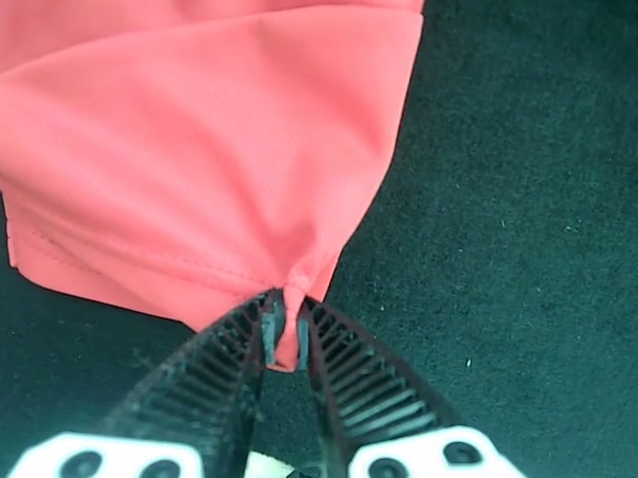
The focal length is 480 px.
1. Of the two, point (x=250, y=363) and point (x=479, y=63), which one is farther back?
point (x=479, y=63)
2. What's nearer the camera in this picture, point (x=605, y=434) or point (x=526, y=154)?
point (x=526, y=154)
3. What's the front-to-back distance from point (x=188, y=401) to point (x=478, y=47), relative to the camera?
about 2.5 inches
